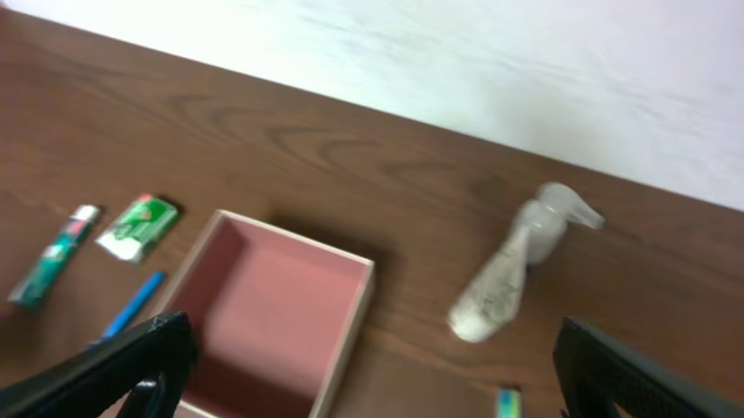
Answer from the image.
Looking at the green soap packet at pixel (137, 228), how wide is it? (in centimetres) 6.1 centimeters
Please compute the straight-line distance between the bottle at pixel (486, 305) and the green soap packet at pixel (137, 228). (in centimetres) 45.4 centimeters
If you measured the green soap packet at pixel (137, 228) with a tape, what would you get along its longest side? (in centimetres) 9.1 centimeters
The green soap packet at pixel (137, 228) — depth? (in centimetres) 50.4 centimeters
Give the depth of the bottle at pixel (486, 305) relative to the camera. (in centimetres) 31.1 centimeters
